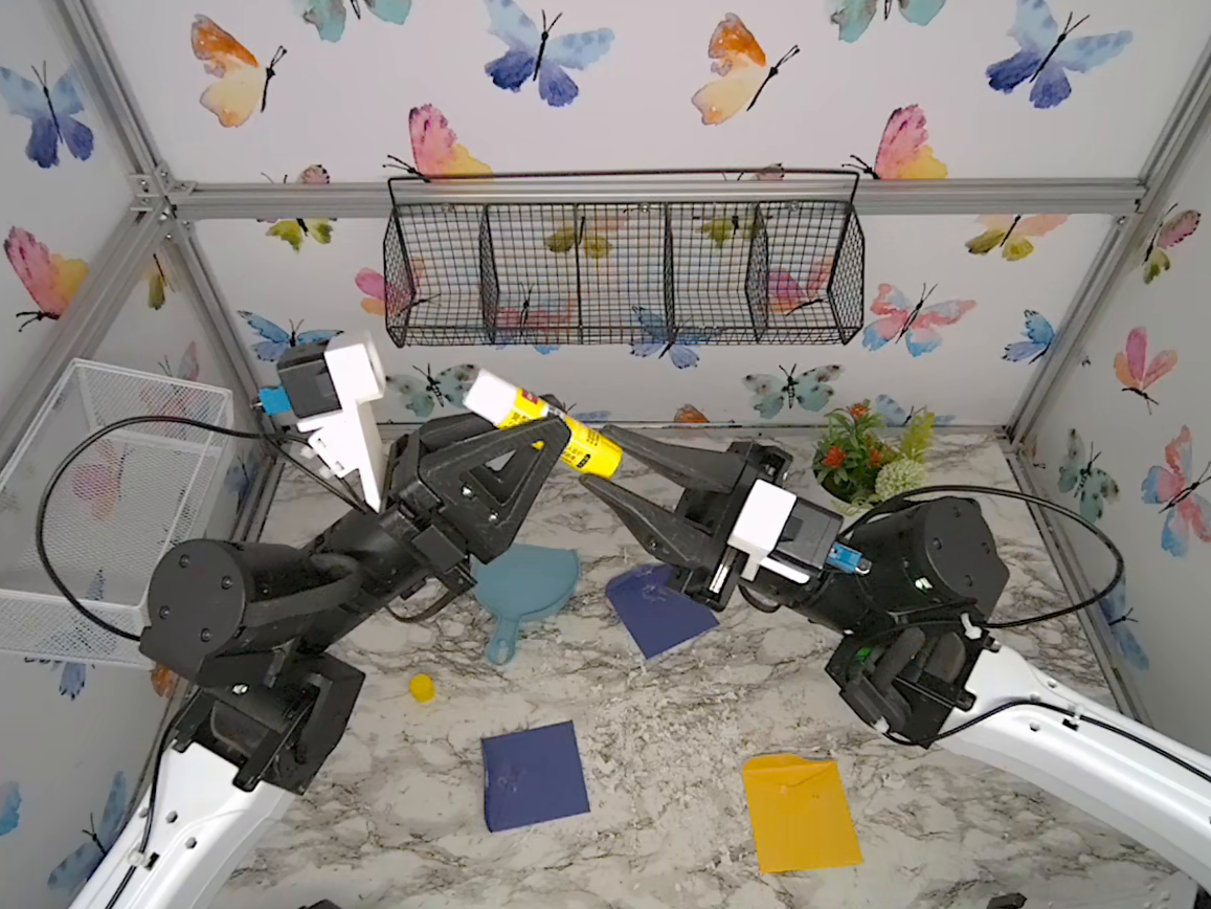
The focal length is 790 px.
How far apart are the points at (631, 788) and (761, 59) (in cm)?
81.7
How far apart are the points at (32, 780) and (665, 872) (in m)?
0.624
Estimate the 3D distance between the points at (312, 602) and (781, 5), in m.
0.790
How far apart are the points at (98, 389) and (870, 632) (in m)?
0.746
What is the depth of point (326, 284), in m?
1.062
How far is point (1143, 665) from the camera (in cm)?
100.2
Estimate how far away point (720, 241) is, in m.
0.993
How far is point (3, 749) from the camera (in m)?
0.740
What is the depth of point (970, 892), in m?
0.816
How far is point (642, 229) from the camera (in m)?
0.967
